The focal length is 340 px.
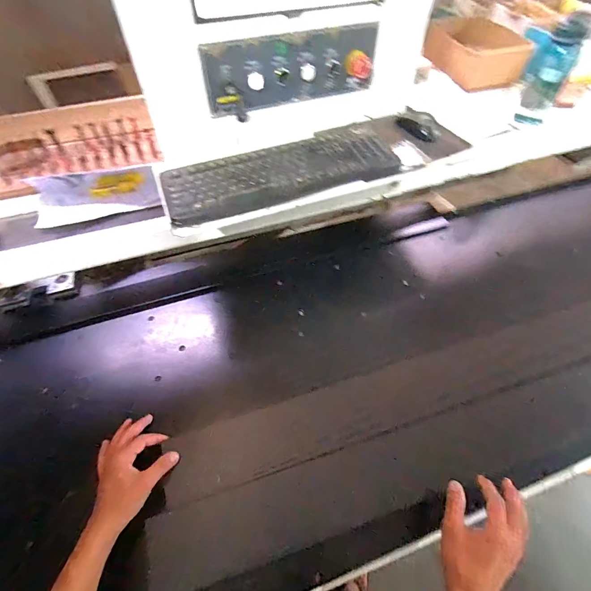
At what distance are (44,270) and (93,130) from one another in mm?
442

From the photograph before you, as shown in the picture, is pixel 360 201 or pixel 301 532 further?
pixel 360 201

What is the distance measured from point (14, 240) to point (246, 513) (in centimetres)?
69.4

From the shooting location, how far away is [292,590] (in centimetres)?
44.8

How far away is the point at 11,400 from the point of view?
0.66 metres

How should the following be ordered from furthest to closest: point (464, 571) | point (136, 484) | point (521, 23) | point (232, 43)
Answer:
1. point (521, 23)
2. point (232, 43)
3. point (136, 484)
4. point (464, 571)

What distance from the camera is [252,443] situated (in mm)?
538

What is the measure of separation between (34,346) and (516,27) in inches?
75.65

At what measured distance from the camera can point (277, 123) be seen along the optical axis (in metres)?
0.75

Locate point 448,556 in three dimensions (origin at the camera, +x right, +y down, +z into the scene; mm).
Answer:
(186, 316, 406)

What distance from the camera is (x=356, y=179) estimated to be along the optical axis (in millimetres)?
656

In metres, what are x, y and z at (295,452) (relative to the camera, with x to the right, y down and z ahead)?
(0.000, 0.251, 0.535)

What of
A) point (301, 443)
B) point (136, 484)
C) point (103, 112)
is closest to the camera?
point (136, 484)

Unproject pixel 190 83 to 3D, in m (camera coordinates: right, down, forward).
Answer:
(-0.204, -0.414, 0.652)

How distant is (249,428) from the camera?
546 millimetres

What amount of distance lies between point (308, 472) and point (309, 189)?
0.49 m

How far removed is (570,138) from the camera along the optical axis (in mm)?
1027

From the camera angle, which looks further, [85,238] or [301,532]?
[85,238]

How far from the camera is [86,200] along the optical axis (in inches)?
30.69

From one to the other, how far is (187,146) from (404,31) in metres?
0.55

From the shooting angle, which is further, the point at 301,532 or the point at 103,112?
the point at 103,112

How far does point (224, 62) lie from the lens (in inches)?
25.19

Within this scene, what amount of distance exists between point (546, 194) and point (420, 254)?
0.48 m
